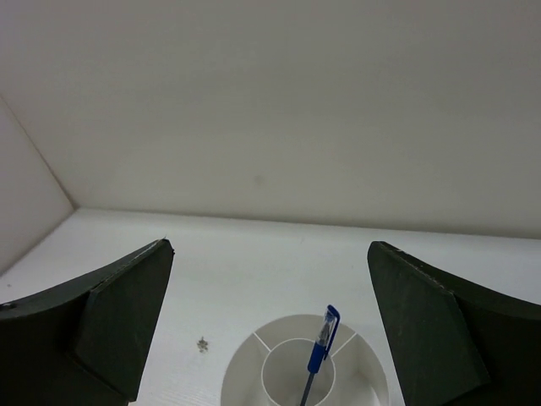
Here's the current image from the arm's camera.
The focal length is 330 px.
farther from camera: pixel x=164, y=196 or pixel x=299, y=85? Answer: Pixel x=164, y=196.
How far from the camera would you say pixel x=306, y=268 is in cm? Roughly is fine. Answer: Around 52 cm.
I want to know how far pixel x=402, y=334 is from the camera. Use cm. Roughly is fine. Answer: Around 11 cm.
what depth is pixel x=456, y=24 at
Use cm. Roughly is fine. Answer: Around 37 cm.
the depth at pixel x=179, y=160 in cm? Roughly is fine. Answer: Around 62 cm.
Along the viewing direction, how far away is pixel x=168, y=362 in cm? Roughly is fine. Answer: Around 44 cm.
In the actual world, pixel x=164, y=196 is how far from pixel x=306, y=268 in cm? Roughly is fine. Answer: Around 34 cm.
